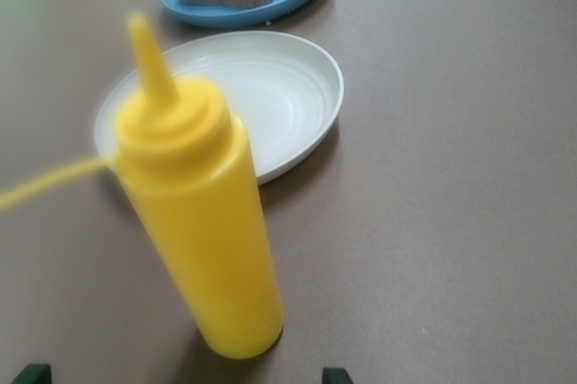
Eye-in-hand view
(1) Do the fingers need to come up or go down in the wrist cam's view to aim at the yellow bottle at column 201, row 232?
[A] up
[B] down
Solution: [A]
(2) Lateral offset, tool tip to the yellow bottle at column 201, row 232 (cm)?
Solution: Right: 0.4 centimetres
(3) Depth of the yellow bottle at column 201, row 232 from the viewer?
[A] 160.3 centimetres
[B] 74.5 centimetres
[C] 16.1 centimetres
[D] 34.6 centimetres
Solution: [C]
